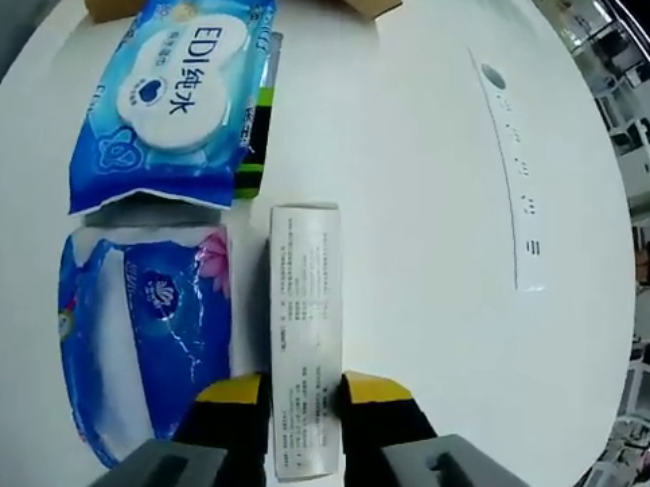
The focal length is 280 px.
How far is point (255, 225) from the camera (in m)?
0.17
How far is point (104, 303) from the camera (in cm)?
9.3
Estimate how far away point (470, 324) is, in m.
0.18
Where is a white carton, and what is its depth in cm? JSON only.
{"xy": [304, 229], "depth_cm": 10.6}
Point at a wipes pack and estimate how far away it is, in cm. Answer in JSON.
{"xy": [166, 128], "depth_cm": 12.8}
